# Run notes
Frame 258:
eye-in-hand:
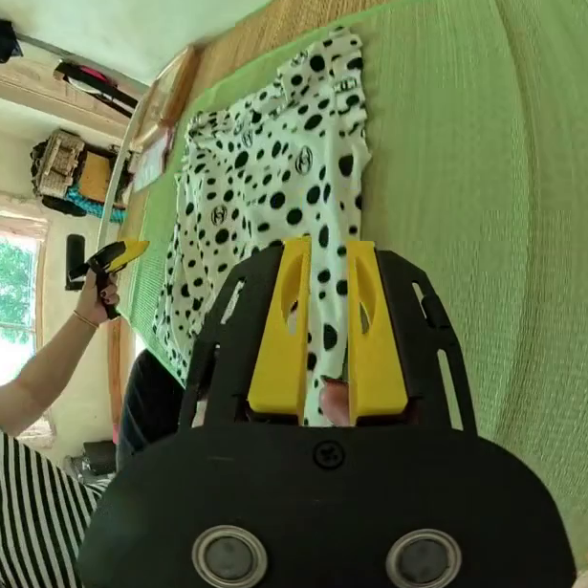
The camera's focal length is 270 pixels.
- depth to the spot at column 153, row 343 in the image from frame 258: 663mm.
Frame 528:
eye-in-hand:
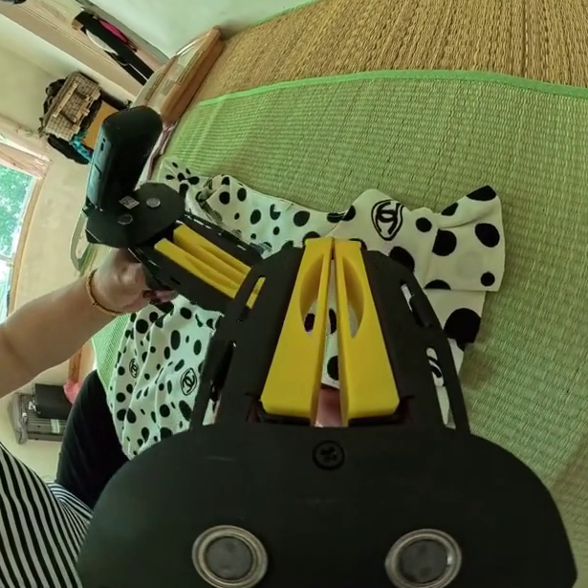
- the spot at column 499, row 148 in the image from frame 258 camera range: 180mm.
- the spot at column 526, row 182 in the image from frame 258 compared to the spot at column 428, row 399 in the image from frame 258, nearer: The spot at column 428, row 399 in the image from frame 258.
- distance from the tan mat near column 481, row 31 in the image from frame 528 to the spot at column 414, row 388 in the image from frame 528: 379mm.
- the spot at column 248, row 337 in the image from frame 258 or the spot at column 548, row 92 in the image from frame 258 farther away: The spot at column 548, row 92 in the image from frame 258.
